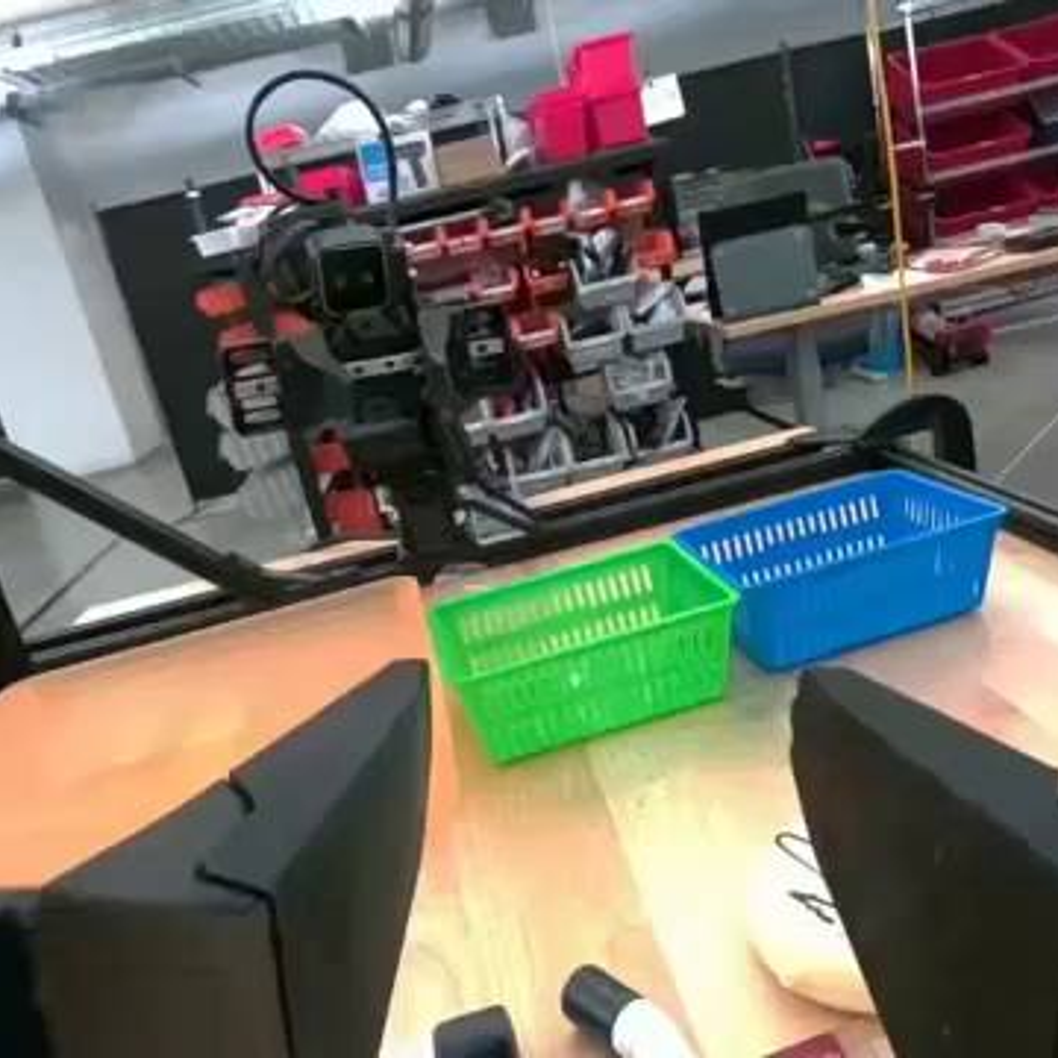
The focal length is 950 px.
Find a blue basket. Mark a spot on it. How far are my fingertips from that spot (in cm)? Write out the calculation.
Where the fingertips would meet: at (606, 695), depth ≈ 10.9 cm
Blue basket: at (836, 577), depth ≈ 47.6 cm
Forward = object depth − fingertip depth = 47.6 − 10.9 = 36.7 cm
Right of the fingertips ≈ 15.1 cm
Down from the fingertips ≈ 0.3 cm
Total distance = √(forward² + right² + down²) = √(36.7² + 15.1² + 0.3²) = 39.7 cm
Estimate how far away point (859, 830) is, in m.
0.088
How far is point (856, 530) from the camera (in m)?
0.581
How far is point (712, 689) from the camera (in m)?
0.478
